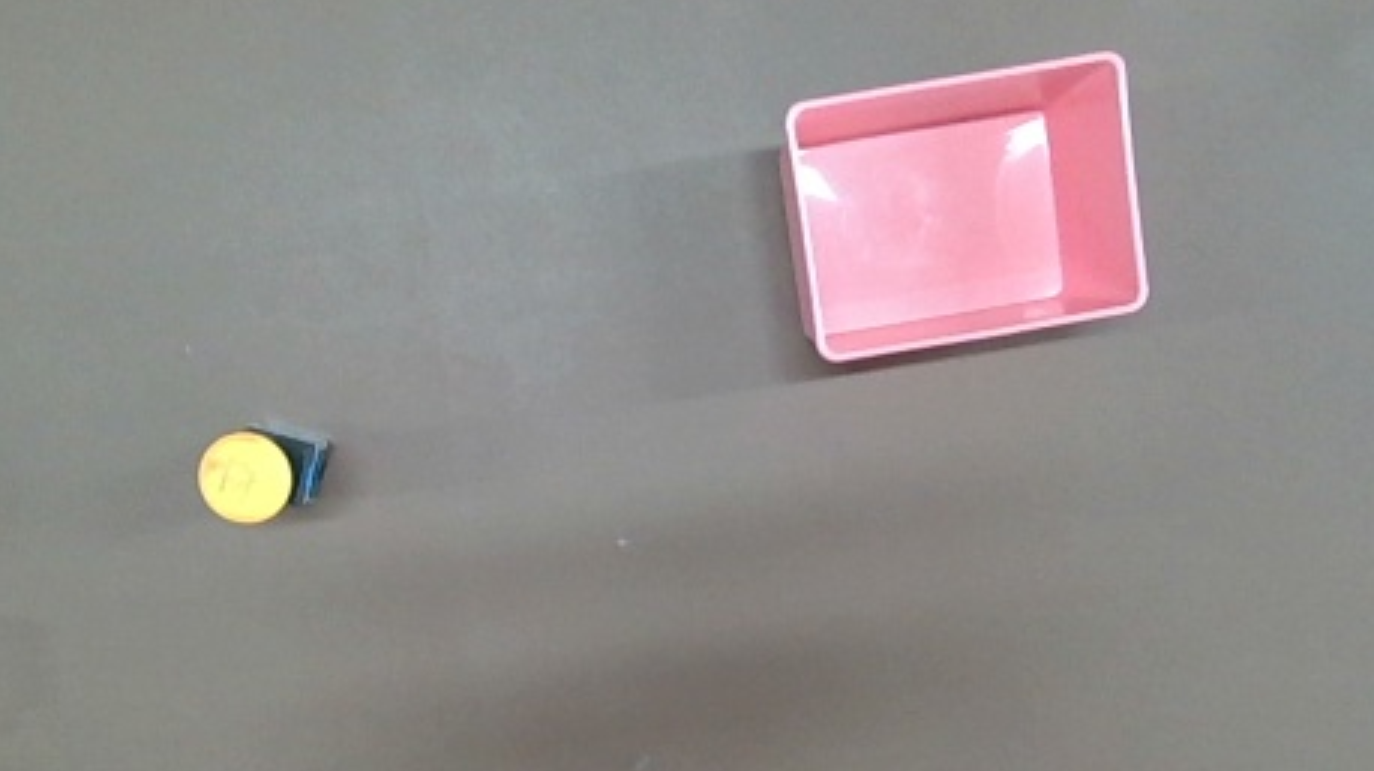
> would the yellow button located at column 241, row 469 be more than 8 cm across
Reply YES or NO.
NO
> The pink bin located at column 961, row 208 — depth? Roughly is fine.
From the viewpoint of this photo, the pink bin located at column 961, row 208 is 55 cm away.
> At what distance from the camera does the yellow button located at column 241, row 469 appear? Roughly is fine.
The yellow button located at column 241, row 469 is at a depth of 49 cm.
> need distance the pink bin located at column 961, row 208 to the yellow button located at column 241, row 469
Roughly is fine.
Measured point to point, the pink bin located at column 961, row 208 and the yellow button located at column 241, row 469 are 35 cm apart.
